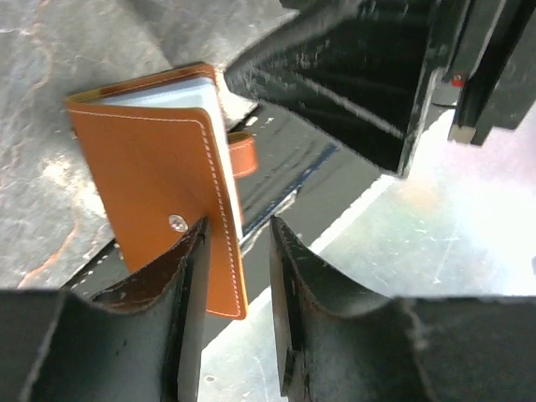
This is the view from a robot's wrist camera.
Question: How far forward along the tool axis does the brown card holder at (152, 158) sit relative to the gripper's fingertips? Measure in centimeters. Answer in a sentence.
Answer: That'd be 2.2 centimeters.

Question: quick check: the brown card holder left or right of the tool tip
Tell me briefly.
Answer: Left, no doubt.

